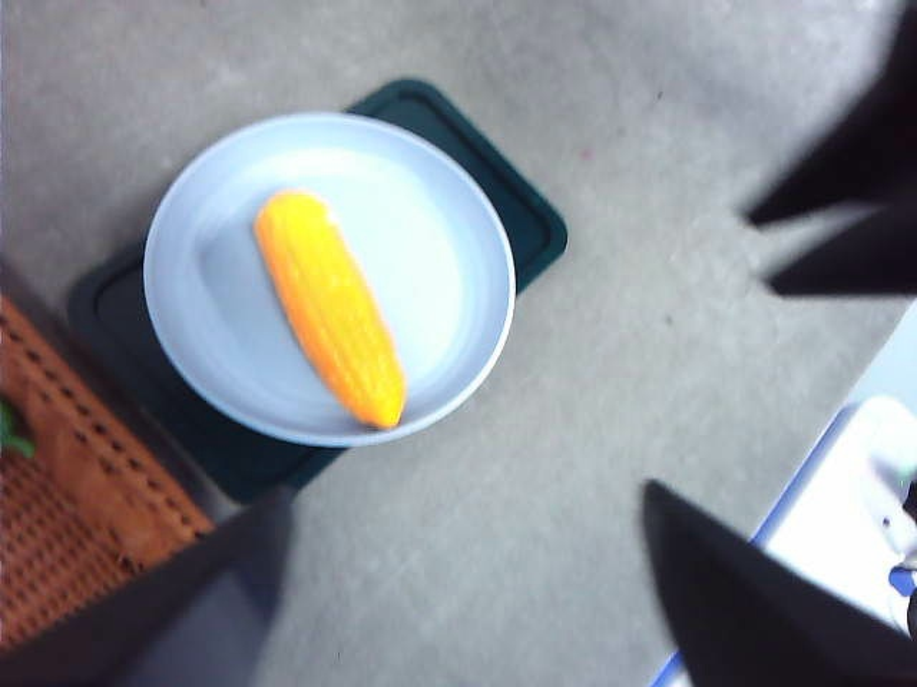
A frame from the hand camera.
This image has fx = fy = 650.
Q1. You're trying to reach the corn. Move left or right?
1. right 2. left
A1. 2

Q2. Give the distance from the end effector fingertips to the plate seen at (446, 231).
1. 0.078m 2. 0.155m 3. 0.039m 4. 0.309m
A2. 4

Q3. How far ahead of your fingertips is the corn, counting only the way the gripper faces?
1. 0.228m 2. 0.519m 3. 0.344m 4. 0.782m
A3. 1

